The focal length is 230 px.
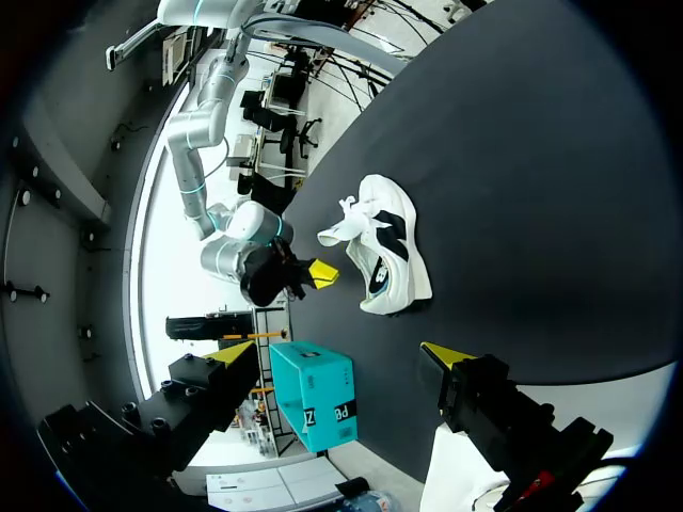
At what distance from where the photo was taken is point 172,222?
2.721 metres

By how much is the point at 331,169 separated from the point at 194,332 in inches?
87.65

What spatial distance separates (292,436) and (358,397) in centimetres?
354.4

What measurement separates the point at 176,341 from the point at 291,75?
5186mm

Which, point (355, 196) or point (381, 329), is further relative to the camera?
point (355, 196)

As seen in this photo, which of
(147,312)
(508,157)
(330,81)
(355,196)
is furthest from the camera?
(330,81)

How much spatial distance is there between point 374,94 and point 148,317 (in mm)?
3693

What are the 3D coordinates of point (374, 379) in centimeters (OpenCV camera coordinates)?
(8.7, 29.1, 50.0)

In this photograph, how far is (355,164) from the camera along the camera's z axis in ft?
1.937

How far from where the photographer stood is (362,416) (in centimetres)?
53.0

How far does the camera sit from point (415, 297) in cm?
36.8

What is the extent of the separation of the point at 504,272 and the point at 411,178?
0.254 metres

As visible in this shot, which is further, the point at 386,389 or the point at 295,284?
the point at 386,389

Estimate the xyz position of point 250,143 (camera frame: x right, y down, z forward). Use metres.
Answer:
(-1.612, -2.155, 3.466)

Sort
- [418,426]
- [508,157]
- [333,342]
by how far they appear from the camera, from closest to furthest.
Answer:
[508,157] → [418,426] → [333,342]

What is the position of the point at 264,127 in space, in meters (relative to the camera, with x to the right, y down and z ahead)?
(-1.107, -1.991, 2.777)

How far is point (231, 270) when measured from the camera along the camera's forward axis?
1.393ft

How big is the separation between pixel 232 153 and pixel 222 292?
2.373 meters

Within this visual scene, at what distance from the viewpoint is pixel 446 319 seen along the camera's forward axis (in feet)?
1.103

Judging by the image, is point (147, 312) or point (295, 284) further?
point (147, 312)

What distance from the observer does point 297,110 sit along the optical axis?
376.4cm

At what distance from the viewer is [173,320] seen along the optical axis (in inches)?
74.44

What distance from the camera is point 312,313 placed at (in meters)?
0.850
